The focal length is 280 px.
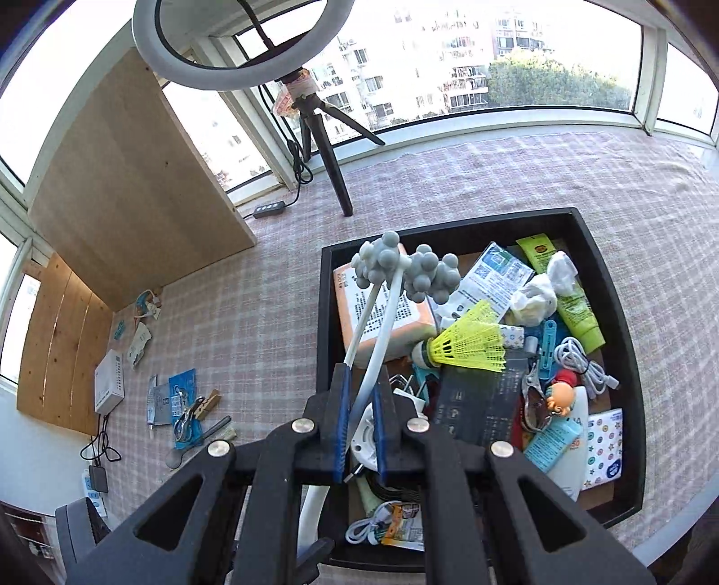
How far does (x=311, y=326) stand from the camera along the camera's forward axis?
0.34m

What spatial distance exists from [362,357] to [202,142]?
1.617ft

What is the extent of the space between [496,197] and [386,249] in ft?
0.96

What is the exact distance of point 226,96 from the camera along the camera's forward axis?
288 mm

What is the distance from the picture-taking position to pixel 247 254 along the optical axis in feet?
1.44

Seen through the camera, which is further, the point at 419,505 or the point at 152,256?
the point at 152,256

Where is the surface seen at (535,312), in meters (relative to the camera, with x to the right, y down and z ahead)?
(0.160, 0.012, 0.216)

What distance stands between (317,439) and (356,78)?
0.51 meters

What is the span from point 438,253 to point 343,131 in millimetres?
315

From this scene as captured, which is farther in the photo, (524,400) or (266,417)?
(266,417)

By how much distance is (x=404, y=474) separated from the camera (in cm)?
6.5

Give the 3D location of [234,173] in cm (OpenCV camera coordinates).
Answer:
(-25.9, -25.8, 48.5)

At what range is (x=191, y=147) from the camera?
0.964 ft

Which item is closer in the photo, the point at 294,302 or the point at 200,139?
the point at 294,302

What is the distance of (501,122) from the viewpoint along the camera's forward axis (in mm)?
392

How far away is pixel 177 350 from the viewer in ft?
1.32

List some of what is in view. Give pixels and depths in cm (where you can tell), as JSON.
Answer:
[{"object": "ring light", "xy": [243, 54]}, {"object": "black tray", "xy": [619, 317]}, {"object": "yellow shuttlecock", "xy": [472, 344], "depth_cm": 20.7}, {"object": "checked tablecloth", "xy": [494, 176], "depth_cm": 35.6}, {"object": "dark box", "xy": [481, 405], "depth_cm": 19.4}, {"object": "green tube", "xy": [571, 302], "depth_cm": 22.2}]

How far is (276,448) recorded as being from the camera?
67mm
